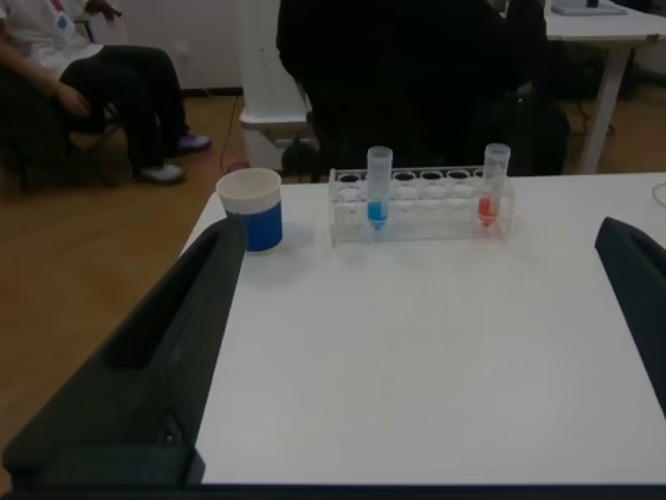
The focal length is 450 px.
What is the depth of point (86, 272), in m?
1.66
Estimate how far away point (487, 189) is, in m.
0.58
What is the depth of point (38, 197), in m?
2.11
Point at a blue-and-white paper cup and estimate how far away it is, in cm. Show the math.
Pixel: (247, 188)
Opposite edges: (248, 168), (250, 250)
Apparent span = √((250 - 248)² + (250 - 168)²) = 82 px
True span ≈ 10.4 cm
Depth = focal length · true span / apparent span = 450 · 10.4 / 82 = 57.1 cm
